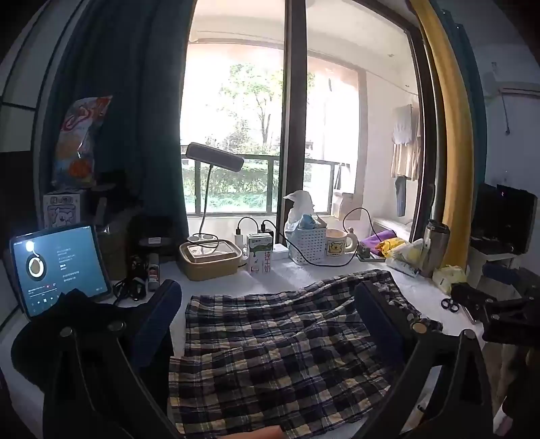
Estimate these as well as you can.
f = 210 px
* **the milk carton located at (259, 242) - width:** 0.063 metres
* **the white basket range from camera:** 0.610 metres
